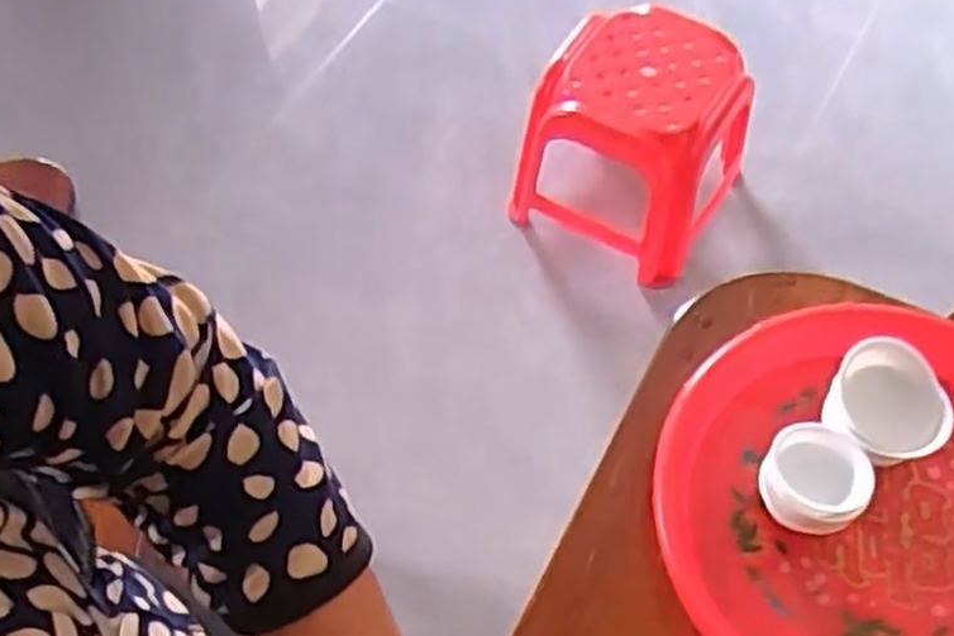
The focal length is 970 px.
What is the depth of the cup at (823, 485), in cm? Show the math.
Edge pixels: (757, 479), (875, 479)
Actual size: about 6.5 cm
Apparent size = 875 - 757 = 118 px
Depth = focal length * actual size / apparent size = 970 * 6.5 / 118 = 53.4 cm
